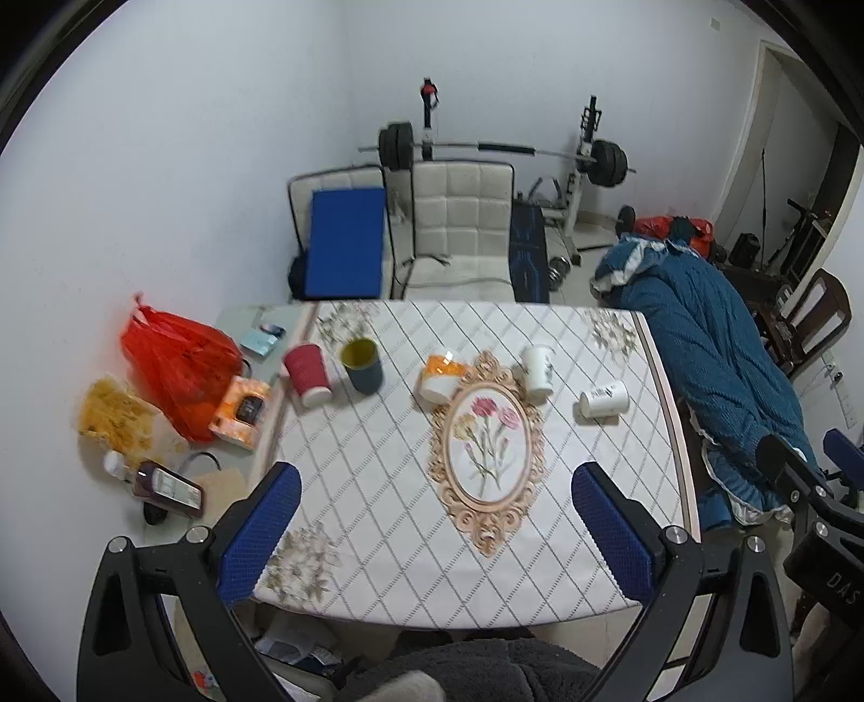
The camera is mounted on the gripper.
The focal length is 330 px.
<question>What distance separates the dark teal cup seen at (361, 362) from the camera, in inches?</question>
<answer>24.7</answer>
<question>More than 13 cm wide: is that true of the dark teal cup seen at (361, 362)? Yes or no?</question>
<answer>no</answer>
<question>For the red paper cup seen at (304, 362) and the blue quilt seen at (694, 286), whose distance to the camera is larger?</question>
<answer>blue quilt</answer>
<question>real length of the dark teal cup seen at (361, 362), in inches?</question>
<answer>4.5</answer>
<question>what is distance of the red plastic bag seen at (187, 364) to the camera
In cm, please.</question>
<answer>54.2</answer>
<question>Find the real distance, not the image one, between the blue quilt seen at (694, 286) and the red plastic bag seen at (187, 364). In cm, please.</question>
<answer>211.1</answer>
